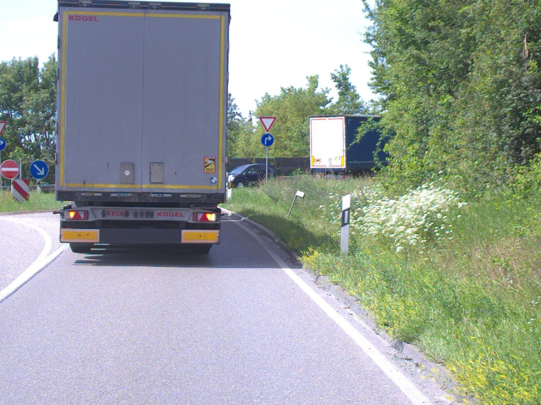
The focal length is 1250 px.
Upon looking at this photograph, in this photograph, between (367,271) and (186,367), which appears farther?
(367,271)

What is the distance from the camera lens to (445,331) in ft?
34.0

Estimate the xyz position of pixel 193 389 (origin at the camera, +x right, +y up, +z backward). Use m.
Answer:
(-0.54, -1.29, -8.70)

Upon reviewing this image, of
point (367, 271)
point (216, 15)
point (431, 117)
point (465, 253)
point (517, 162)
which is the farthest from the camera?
point (431, 117)

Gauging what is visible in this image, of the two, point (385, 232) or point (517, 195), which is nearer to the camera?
point (517, 195)

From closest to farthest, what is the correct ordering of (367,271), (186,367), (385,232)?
(186,367)
(367,271)
(385,232)

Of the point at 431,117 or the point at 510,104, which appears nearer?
the point at 510,104

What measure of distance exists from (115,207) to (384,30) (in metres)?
21.5

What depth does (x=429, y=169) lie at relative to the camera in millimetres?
32859

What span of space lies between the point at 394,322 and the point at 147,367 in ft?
7.20

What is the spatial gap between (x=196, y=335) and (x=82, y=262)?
849 centimetres

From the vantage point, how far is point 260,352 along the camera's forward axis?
411 inches

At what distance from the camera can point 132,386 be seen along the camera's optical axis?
8749 mm

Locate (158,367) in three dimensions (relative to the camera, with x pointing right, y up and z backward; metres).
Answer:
(-0.86, -1.25, -9.56)

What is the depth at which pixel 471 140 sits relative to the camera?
2887 cm

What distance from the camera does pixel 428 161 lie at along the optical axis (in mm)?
33673

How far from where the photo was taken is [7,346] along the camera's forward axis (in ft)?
35.2

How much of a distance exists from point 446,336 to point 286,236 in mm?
14589

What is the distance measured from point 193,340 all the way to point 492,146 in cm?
1499

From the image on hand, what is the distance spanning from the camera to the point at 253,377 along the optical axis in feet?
30.7

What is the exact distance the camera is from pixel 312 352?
10435 mm

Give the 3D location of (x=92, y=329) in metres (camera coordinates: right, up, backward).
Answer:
(-1.68, -1.19, -11.81)

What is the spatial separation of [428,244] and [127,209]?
5.27 metres
